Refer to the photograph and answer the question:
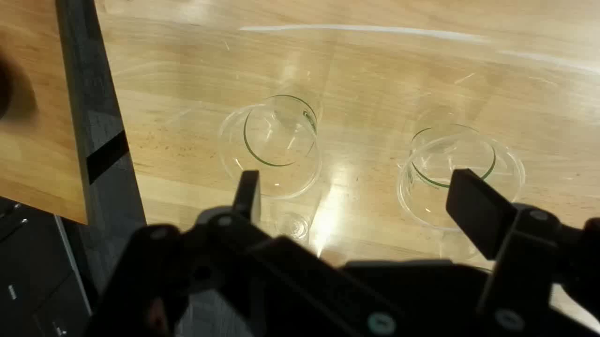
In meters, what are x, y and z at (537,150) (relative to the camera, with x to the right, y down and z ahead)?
(0.247, -0.021, 0.361)

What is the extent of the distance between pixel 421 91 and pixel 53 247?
2182 millimetres

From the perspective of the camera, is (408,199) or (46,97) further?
(46,97)

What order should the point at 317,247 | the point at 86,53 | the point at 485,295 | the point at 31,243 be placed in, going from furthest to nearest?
the point at 31,243 → the point at 86,53 → the point at 317,247 → the point at 485,295

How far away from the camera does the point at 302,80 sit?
36.9cm

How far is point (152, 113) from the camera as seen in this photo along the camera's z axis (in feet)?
1.406

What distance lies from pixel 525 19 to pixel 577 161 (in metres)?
0.164

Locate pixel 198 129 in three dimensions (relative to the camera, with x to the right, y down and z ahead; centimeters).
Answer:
(-12.9, -5.1, 42.9)

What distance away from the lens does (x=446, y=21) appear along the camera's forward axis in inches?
12.30

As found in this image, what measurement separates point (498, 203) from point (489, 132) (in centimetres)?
26.9

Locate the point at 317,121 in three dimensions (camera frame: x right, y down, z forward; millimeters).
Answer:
(18, -55, 392)

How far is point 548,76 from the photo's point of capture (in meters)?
0.321

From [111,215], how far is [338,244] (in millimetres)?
1805

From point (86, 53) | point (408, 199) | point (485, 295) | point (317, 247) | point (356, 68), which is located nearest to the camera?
point (485, 295)

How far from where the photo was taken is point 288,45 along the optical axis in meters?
0.352

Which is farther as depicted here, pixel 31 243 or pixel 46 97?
pixel 31 243

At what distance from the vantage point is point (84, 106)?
1537 mm

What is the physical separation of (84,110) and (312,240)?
1493 millimetres

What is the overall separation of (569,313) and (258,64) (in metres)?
0.533

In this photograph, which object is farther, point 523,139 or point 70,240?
point 70,240

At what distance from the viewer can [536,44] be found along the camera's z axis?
30.9cm

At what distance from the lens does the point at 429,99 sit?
35.4 cm

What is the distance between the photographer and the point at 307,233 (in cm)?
49.0
